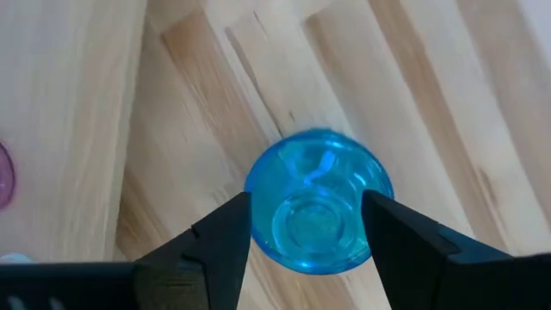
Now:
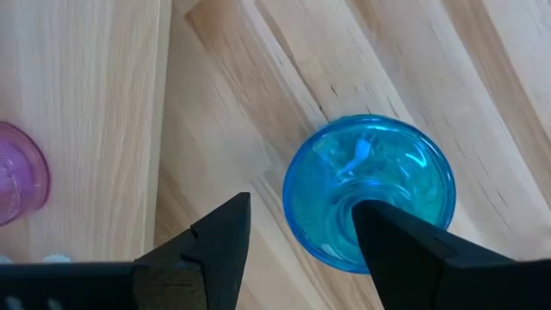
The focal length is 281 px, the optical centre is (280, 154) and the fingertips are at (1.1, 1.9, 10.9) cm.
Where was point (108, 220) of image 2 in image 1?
[72, 223]
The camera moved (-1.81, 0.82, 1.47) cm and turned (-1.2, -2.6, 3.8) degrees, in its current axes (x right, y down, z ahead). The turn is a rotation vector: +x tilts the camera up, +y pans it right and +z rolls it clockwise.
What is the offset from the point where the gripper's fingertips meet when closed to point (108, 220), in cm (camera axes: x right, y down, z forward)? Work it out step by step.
Same point in image 1: (72, 223)
Lens distortion: small, but there's too little parallax to triangulate reliably
Depth by eye ≈ 16.7 cm
Right of the camera ≈ -10.4 cm
Down from the camera ≈ 3.9 cm
From the fingertips = (right, down, depth) - fingertips = (-10.4, 3.9, 16.7) - (1.1, 1.9, 10.9) = (-11.5, 2.0, 5.8) cm
Between the fingers? no
